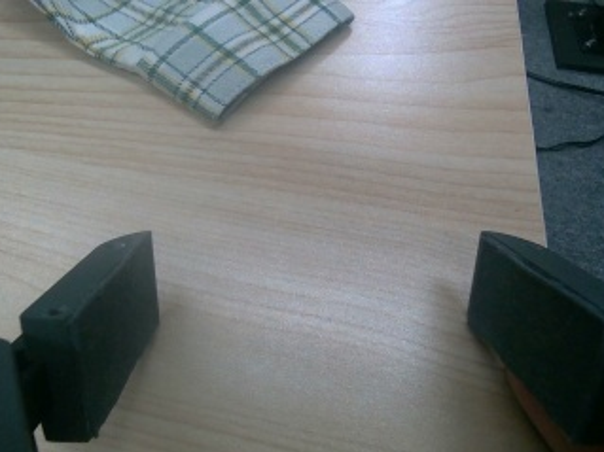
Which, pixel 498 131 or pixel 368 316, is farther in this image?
pixel 498 131

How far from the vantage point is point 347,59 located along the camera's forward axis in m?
0.15

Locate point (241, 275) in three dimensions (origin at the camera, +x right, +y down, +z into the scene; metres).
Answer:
(-0.016, 0.013, 0.108)

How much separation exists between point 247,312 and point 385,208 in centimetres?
4.9

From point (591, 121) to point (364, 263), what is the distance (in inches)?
48.12

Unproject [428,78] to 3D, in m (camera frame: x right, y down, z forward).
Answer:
(0.045, -0.052, 0.148)

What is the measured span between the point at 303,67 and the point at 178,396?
0.12m

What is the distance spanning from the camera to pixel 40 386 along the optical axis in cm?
5.8

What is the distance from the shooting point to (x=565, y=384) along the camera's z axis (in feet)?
0.22

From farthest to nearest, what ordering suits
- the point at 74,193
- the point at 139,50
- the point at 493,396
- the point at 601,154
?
the point at 601,154 → the point at 139,50 → the point at 74,193 → the point at 493,396

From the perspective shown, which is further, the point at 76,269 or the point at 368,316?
the point at 368,316

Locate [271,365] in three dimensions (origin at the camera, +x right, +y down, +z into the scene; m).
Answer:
(-0.007, 0.033, 0.097)

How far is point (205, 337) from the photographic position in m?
0.10

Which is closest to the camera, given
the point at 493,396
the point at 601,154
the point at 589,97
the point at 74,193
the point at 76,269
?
the point at 76,269

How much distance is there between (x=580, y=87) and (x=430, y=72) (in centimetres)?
124.1

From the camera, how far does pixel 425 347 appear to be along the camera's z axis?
0.10 metres

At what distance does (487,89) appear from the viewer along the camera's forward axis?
5.77 inches

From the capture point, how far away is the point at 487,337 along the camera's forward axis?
90 mm

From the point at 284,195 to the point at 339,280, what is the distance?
0.03 meters

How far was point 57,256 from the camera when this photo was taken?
108mm

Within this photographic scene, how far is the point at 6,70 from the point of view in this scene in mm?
142

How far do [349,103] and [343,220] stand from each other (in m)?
0.05

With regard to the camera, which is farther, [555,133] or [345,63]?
[555,133]
